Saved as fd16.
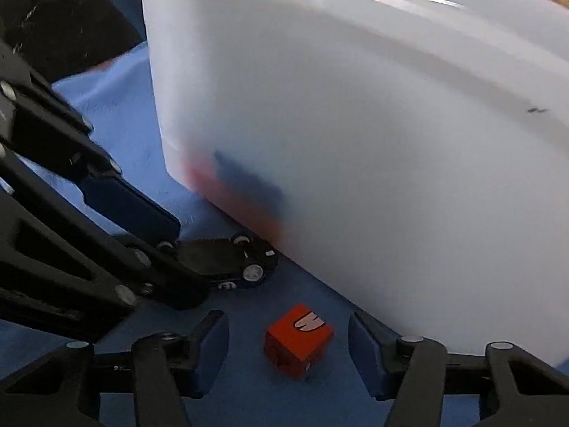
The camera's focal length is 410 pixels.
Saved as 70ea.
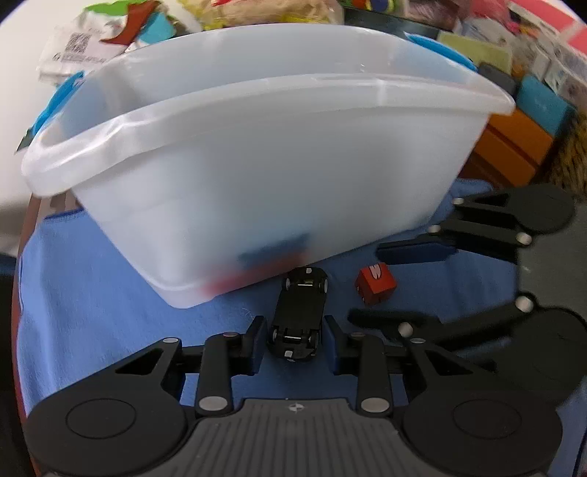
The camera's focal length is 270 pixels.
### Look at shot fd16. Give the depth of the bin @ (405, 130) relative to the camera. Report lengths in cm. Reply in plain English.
Somewhere near 11.0 centimetres.

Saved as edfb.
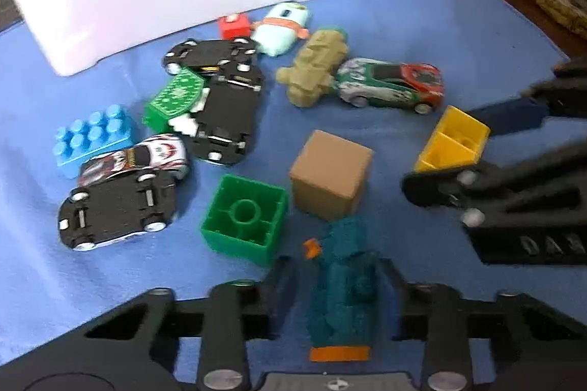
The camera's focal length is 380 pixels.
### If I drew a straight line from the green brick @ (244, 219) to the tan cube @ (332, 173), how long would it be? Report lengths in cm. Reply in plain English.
Approximately 4.3 centimetres.

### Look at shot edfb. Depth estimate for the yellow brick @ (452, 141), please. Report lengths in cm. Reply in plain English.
Around 17.4 centimetres.

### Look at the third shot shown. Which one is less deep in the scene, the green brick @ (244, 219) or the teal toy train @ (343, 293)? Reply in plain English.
I'd say the teal toy train.

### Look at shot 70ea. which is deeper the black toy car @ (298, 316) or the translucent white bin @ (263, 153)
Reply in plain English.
The black toy car is the more distant one.

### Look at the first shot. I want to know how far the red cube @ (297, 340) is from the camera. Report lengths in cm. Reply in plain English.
Depth: 15.1 centimetres.

